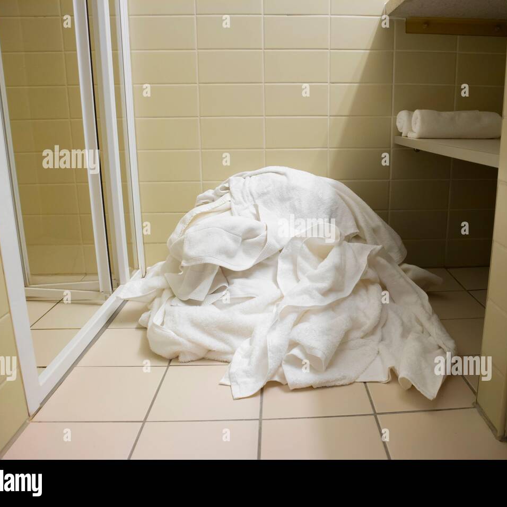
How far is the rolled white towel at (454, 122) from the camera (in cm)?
179.1
